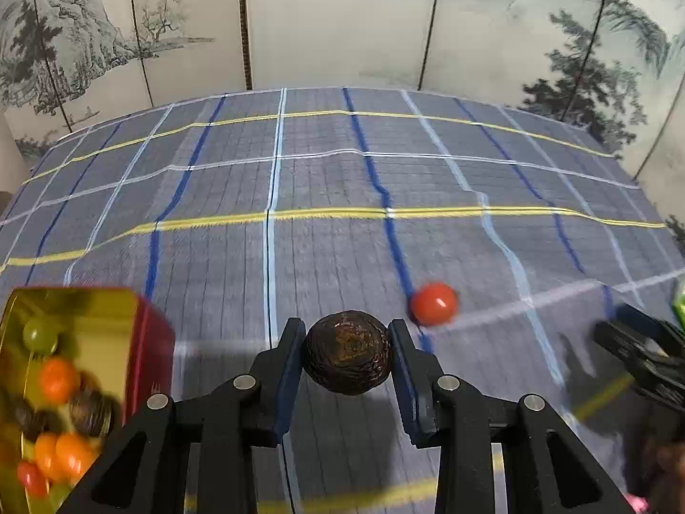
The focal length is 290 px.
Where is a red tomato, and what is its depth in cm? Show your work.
Location: (434, 303)
Edge pixels: (409, 307), (457, 299)
Size in pixels = sqrt((457 - 409)**2 + (307 - 299)**2) = 49 px
Physical size ~ 3.3 cm
Distance = focal length * physical size / size in pixels = 290 * 3.3 / 49 = 19.5 cm
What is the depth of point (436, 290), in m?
0.188
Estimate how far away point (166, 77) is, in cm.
73.7
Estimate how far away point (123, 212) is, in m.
0.251
